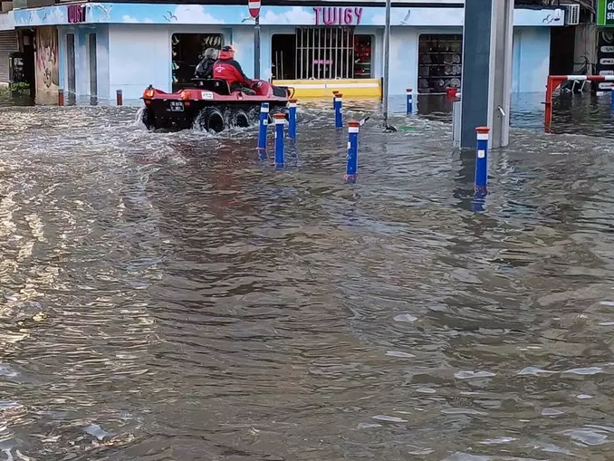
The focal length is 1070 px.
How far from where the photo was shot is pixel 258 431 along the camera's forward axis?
18.0 feet

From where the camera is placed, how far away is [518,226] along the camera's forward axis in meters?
11.1

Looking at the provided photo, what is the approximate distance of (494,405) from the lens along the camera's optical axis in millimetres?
5909

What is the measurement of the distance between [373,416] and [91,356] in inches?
77.5

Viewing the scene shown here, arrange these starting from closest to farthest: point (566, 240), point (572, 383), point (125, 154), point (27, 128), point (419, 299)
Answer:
1. point (572, 383)
2. point (419, 299)
3. point (566, 240)
4. point (125, 154)
5. point (27, 128)

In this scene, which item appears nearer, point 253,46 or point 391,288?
point 391,288

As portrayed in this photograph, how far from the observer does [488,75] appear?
18060 mm

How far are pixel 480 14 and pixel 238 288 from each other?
11035 mm

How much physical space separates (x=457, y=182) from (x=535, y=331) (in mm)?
7318

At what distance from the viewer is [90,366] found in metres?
6.50

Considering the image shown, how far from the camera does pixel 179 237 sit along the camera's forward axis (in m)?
10.6

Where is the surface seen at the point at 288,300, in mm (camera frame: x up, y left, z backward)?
(-531, 142, -8143)

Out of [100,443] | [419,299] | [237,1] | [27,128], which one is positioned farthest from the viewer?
[237,1]

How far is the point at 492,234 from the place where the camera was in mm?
10683

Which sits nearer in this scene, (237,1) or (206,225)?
(206,225)

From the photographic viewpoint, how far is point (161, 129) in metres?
21.5

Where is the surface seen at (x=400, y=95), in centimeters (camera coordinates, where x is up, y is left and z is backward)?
(470, -326, -3720)

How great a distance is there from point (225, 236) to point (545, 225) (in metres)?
3.37

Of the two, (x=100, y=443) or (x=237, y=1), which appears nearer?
(x=100, y=443)

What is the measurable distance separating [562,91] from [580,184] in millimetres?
25833

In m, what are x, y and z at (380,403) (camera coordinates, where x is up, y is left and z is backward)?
(-0.95, -0.41, -5.93)

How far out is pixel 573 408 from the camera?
5864 millimetres

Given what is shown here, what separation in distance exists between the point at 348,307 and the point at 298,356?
4.06ft
